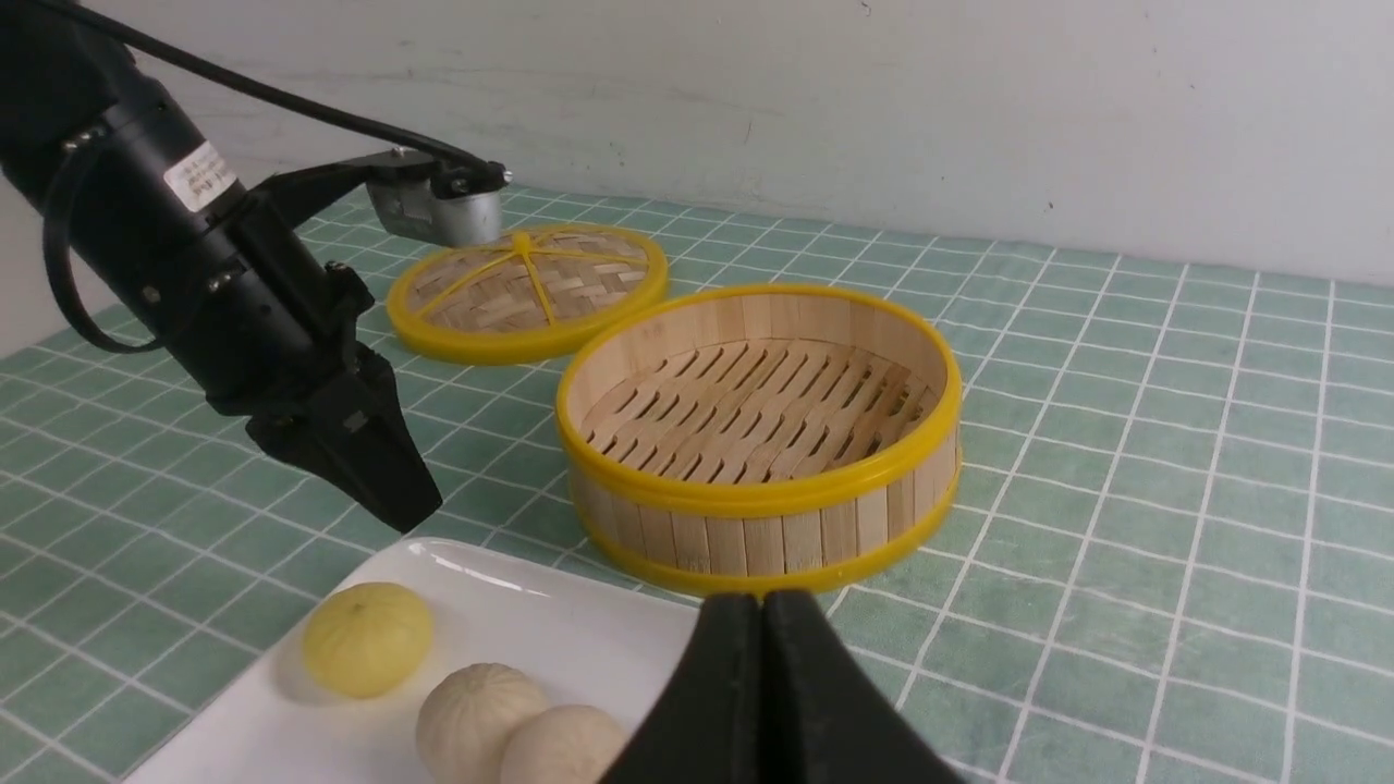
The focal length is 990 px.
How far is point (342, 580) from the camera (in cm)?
54.0
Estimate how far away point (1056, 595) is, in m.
0.47
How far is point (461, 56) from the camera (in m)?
0.98
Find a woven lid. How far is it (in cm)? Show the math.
Position in the image: (588, 285)
Endpoints: (395, 330), (665, 259)
Apparent span = sqrt((665 - 395)^2 + (330 - 259)^2) = 279 px
Actual span ≈ 21.4 cm
Depth = focal length * actual span / apparent span = 990 * 21.4 / 279 = 75.9 cm
